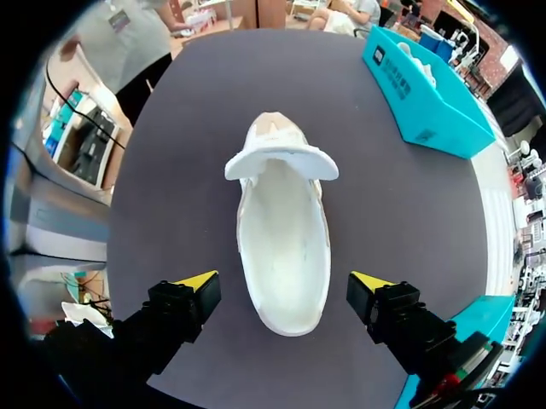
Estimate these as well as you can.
the point at (229,291) distance from lens (millimeters) = 233
the point at (257,355) depth from viewpoint (millimeters) = 208
the point at (222,158) distance from viewpoint (millimeters) = 281
